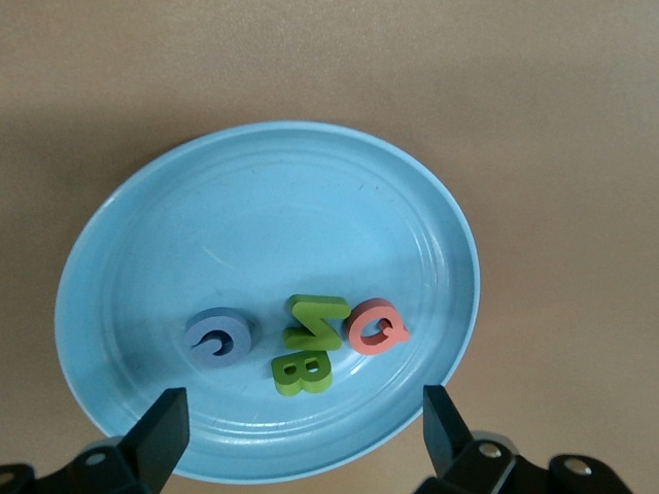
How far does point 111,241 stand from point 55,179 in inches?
1.43

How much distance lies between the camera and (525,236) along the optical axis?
23.2 cm

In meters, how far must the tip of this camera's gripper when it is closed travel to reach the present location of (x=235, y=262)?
0.070

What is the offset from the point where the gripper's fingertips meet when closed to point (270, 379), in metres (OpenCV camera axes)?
(-0.024, 0.014, 0.062)

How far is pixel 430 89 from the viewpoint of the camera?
7.35 inches

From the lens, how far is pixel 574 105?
207 mm

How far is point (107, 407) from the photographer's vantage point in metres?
0.186

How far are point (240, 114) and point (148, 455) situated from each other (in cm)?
13.2

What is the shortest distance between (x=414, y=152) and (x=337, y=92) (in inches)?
1.91

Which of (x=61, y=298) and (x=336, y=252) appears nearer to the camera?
(x=61, y=298)

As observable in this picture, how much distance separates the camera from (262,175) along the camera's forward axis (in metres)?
0.177

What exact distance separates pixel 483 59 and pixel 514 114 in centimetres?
3.3

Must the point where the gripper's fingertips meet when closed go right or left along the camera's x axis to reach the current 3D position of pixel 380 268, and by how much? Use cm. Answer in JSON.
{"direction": "right", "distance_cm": 3.7}

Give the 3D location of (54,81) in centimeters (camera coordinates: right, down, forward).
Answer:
(-10.7, -6.4, 15.2)

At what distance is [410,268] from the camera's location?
21.5 cm

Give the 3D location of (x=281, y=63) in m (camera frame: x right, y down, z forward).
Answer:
(-0.021, -0.079, 0.168)

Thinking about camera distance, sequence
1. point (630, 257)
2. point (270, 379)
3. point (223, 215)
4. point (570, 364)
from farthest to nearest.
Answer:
point (570, 364) → point (630, 257) → point (270, 379) → point (223, 215)

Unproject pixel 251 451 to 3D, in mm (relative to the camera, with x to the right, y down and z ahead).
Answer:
(-47, 118, 230)

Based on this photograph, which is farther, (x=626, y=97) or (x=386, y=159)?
(x=626, y=97)

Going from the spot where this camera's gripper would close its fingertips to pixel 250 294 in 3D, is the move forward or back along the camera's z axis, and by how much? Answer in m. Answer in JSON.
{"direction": "forward", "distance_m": 0.038}

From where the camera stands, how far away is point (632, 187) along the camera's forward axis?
0.236 meters

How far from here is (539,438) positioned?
310 mm

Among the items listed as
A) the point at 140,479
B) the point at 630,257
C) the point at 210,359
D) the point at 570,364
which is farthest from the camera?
the point at 570,364

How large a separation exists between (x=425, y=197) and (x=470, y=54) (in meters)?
0.070

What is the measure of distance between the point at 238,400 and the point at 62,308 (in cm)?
10.8

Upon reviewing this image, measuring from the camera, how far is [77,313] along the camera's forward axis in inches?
6.48

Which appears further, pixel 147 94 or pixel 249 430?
pixel 249 430
